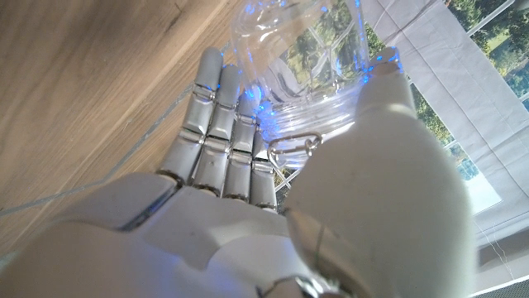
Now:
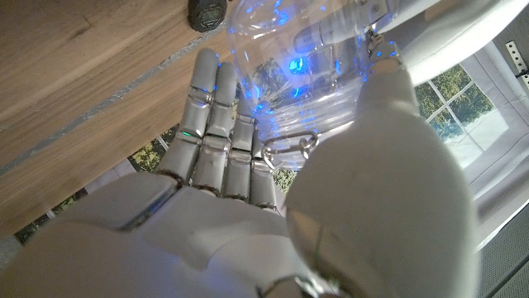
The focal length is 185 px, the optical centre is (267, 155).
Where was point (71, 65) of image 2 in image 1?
[167, 58]
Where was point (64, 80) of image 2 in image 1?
[162, 73]
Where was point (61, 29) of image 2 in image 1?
[159, 24]
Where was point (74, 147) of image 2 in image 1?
[171, 126]
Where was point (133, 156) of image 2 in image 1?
hidden
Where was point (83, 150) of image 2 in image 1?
[176, 127]
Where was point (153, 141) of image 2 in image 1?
hidden
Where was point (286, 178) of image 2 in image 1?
hidden
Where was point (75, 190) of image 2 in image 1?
hidden
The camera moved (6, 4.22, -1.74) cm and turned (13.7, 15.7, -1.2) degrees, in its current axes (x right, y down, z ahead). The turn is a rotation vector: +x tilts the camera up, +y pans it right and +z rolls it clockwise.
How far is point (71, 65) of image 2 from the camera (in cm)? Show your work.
In image 1: (167, 58)
Lens distortion: small, but non-square pixels can throw off triangulation
Estimated depth: about 24.6 cm
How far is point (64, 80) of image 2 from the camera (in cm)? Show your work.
In image 1: (162, 73)
Lens distortion: small, but non-square pixels can throw off triangulation
Estimated depth: about 25.7 cm
